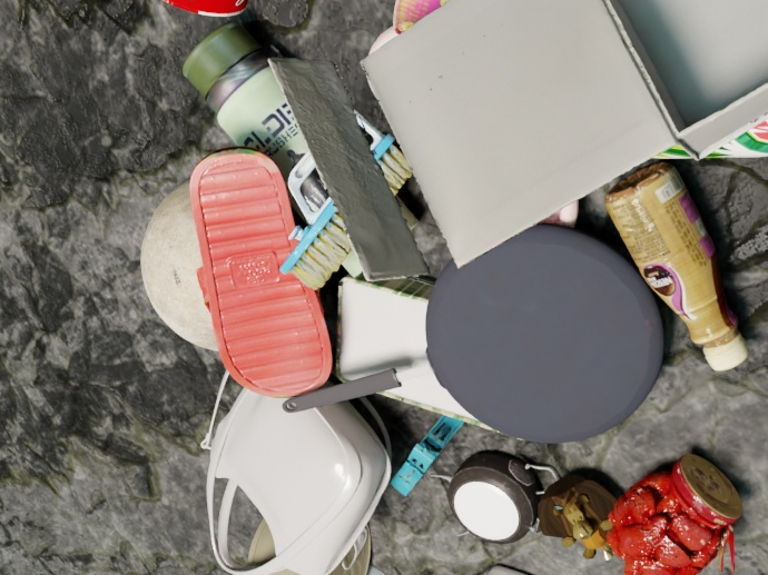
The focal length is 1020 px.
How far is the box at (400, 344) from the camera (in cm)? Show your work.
Edge pixels: (341, 279), (492, 429)
True span across the view ≈ 19.3 cm
Apparent span = √((492 - 341)² + (429 - 279)²) = 213 px
Distance from the camera = focal length × true span / apparent span = 1020 × 19.3 / 213 = 92.4 cm
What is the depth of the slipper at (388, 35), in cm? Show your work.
Edge pixels: (377, 38), (574, 226)
True span across the view ≈ 21.6 cm
Apparent span = √((574 - 377)² + (226 - 38)²) = 272 px
Distance from the camera = focal length × true span / apparent span = 1020 × 21.6 / 272 = 81.0 cm
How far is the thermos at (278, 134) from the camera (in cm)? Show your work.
Edge pixels: (192, 50), (331, 205)
True span across the view ≈ 17.8 cm
Apparent span = √((331 - 192)² + (205 - 50)²) = 208 px
Distance from the camera = focal length × true span / apparent span = 1020 × 17.8 / 208 = 87.3 cm
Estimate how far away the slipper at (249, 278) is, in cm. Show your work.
Edge pixels: (221, 150), (290, 397)
True span across the view ≈ 22.3 cm
Apparent span = √((290 - 221)² + (397 - 150)²) = 256 px
Distance from the camera = focal length × true span / apparent span = 1020 × 22.3 / 256 = 88.9 cm
